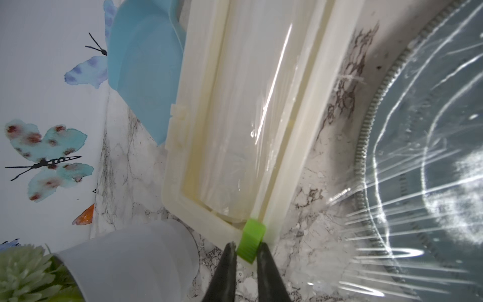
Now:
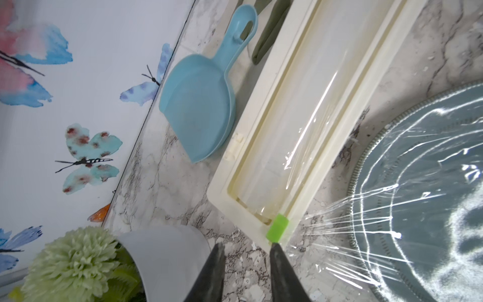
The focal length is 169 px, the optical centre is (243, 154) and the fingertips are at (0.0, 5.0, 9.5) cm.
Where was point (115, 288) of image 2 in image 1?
out of view
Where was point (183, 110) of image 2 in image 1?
[138, 82]
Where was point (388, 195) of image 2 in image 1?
[417, 152]
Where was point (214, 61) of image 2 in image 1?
[156, 2]
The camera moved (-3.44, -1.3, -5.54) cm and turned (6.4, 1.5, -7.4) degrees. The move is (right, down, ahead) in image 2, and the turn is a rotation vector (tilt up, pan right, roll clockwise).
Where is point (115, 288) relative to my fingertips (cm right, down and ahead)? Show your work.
Match in image 1: out of view, so can't triangulate
Estimated depth: about 16.9 cm
Right of the camera: about -12.9 cm
Down from the camera: about 12.6 cm
From the fingertips = (right, down, depth) - fingertips = (-12.9, 12.6, 16.9) - (0.0, 5.0, 9.5) = (-12.9, 7.6, 7.4) cm
Would the fingertips close on that exact spot? no
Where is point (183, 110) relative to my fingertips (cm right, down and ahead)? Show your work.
Match in image 1: (138, 82)
Lens distortion: small
Without the rotation = (138, 82) rotated by (-6.4, -1.5, 7.4) degrees = (145, 90)
Disparity in x = 145 - 183 = -38 px
Pixels from centre = 145 - 243 = -98 px
Depth = (focal length * move right - pixels from centre * move ahead) / disparity = (169 * (-3.44) - (-98) * (-5.54)) / (-38) = (-581.36 - 542.92) / (-38) = -1124.28 / (-38) = 29.6 cm
Right of the camera: about -10.5 cm
Down from the camera: about -7.1 cm
From the fingertips = (right, down, depth) - fingertips = (-10.5, -7.1, 29.6) - (0.0, 5.0, 9.5) = (-10.5, -12.1, 20.1) cm
Would the fingertips close on that exact spot? no
